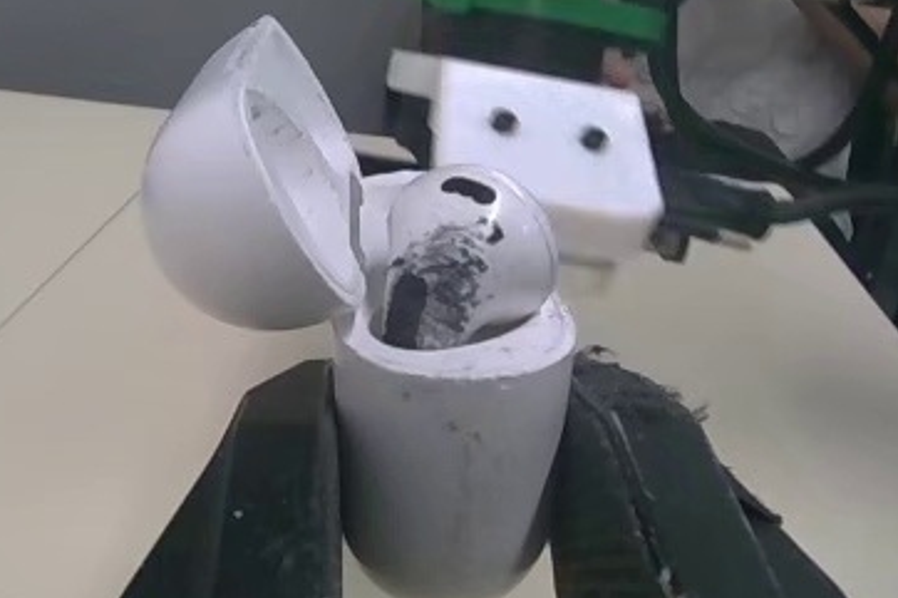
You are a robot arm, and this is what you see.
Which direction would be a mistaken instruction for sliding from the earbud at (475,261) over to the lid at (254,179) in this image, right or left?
right

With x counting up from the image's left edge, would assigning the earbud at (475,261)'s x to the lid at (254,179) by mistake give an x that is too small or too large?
too large

